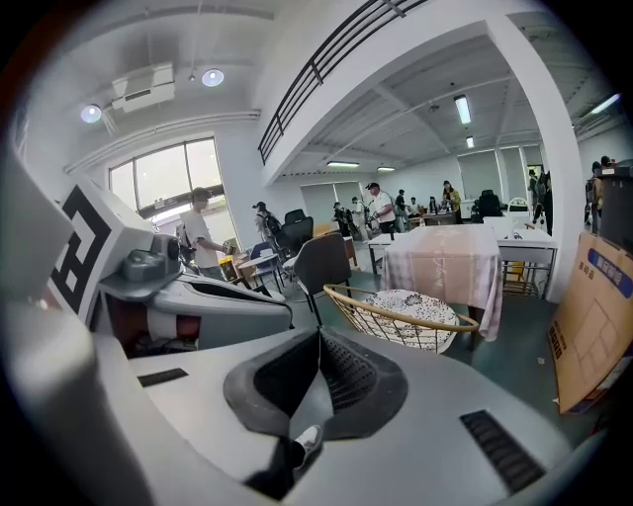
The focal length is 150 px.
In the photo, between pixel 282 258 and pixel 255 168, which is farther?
pixel 255 168

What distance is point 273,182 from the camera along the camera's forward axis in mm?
4189

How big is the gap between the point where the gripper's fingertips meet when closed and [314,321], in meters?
1.471

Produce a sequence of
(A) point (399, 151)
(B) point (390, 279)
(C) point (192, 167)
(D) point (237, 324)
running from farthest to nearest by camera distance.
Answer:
1. (A) point (399, 151)
2. (C) point (192, 167)
3. (B) point (390, 279)
4. (D) point (237, 324)

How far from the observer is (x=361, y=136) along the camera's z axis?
104.76 inches

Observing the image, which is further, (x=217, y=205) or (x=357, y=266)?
(x=217, y=205)

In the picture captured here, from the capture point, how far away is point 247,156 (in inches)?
146.36

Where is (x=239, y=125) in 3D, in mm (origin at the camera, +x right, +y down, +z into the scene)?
(-2420, -3958, 3436)

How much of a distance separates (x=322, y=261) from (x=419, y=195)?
5742 millimetres

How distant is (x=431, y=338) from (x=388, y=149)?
4997mm

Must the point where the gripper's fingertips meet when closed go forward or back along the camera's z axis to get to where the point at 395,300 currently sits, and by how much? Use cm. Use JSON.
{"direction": "forward", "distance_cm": 56.6}

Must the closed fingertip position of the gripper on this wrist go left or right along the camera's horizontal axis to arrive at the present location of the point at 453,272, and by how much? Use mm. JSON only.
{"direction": "right", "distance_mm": 662}

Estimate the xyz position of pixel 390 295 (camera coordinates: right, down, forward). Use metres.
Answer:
(0.368, 0.220, 0.709)

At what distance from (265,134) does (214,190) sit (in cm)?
214.2

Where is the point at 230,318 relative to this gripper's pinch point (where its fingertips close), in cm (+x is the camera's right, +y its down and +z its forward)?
(-4.5, -1.4, -3.0)

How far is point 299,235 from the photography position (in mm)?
2177

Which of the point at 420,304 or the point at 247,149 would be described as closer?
the point at 420,304

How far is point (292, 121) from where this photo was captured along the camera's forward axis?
2239mm

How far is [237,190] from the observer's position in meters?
3.731

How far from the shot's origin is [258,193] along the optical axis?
4011mm

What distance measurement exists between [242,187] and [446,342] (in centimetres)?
480.5

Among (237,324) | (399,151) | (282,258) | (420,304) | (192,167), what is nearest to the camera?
(237,324)

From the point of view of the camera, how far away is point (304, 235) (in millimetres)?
2220

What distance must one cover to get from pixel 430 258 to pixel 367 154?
434.0 centimetres

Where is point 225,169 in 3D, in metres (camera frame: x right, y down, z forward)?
(-2.632, -2.365, 3.483)

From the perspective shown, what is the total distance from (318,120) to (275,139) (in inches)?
75.91

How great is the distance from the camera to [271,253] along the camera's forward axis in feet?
5.962
